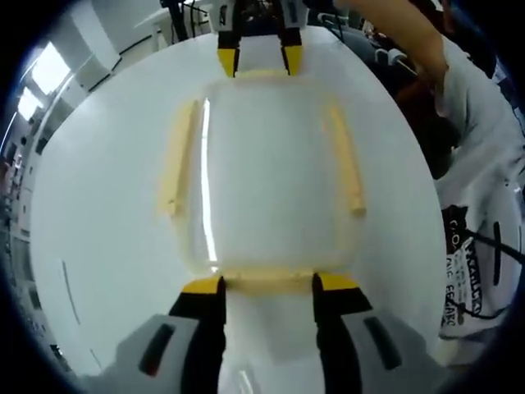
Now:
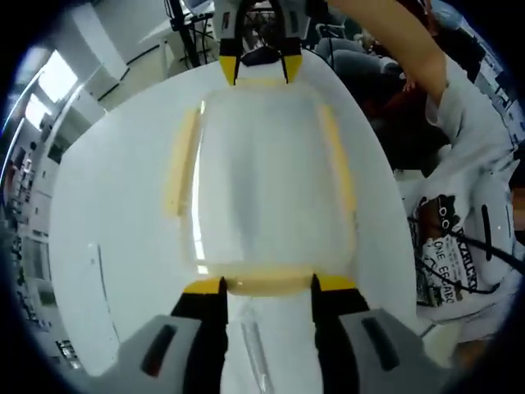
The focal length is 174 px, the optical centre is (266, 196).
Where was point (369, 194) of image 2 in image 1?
[410, 207]
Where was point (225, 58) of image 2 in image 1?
moved
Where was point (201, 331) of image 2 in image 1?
on the gripper
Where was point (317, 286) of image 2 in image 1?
on the gripper
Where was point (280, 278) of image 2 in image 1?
moved
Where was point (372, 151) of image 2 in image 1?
[409, 148]
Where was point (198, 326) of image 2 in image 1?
on the gripper
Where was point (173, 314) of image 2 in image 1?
on the gripper
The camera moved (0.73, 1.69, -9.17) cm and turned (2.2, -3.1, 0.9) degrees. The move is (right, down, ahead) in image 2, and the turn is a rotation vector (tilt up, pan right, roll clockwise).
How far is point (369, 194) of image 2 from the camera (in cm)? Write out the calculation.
In image 1: (410, 207)
Lens distortion: too large to triangulate
Depth ~ 21.2 cm
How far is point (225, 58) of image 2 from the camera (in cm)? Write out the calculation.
In image 1: it moved, so can't triangulate
Depth ~ 14.6 cm
